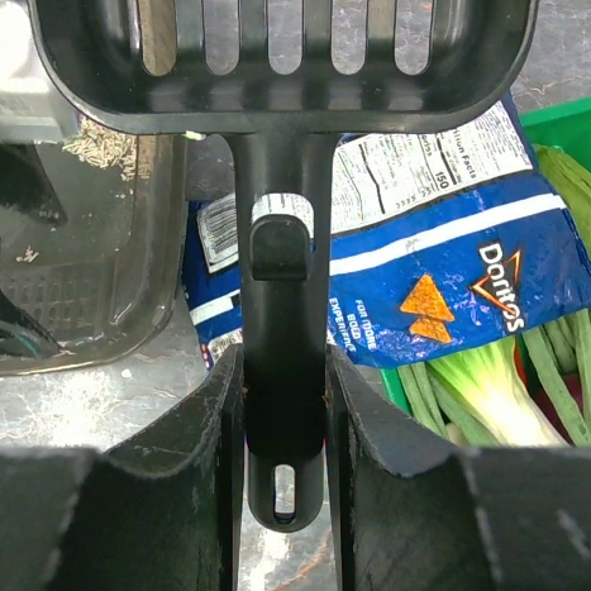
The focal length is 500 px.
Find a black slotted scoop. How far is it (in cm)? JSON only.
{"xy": [282, 122], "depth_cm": 10.5}
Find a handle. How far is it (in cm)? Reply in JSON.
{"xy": [282, 252], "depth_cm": 11.3}
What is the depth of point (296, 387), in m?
0.130
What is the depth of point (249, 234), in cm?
11.5
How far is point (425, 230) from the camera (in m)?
0.336
